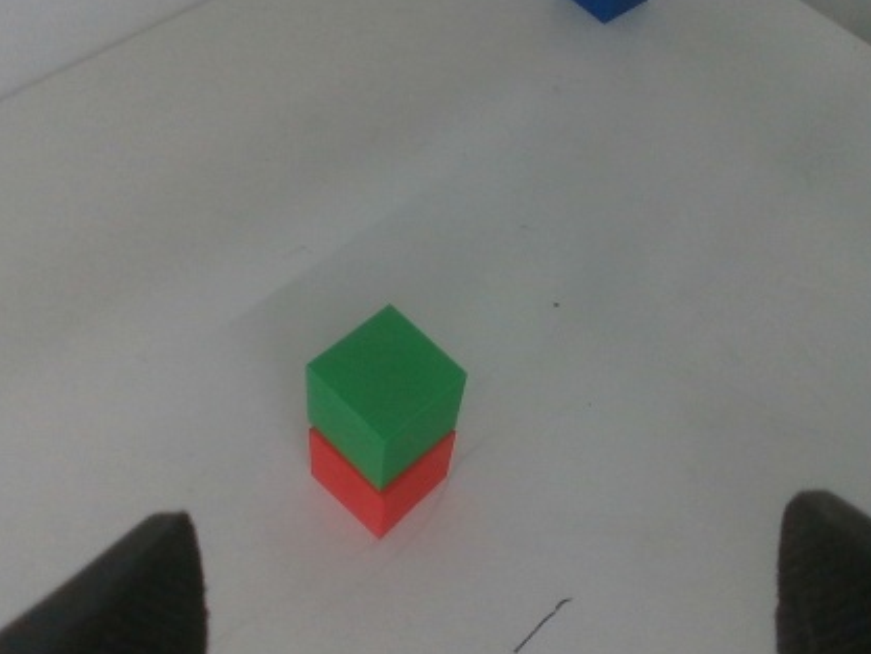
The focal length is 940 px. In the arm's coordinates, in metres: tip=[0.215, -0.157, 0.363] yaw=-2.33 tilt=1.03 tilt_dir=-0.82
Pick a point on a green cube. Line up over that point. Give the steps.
Green cube: at (385, 379)
Going straight down, the gripper lands: below the picture
Offset right in the picture ≈ -0.020 m
Offset up in the picture ≈ 0.179 m
Picture right, in the arm's axes = (cos(yaw), sin(yaw)) = (cos(-2.33), sin(-2.33)) = (-0.688, -0.725)
Picture up, in the arm's axes = (-sin(yaw), cos(yaw)) = (0.725, -0.688)
Move = offset right * picture right + offset up * picture up = -0.020 * (-0.688, -0.725) + 0.179 * (0.725, -0.688) = (0.144, -0.109) m
Target = tip + move = (0.215, -0.157) + (0.144, -0.109) = (0.359, -0.266) m
Distance to move = sqrt(0.144^2 + (-0.109)^2) = 0.181 m
Lined up already (within 0.02 m)? 0.181 >= 0.02, so no
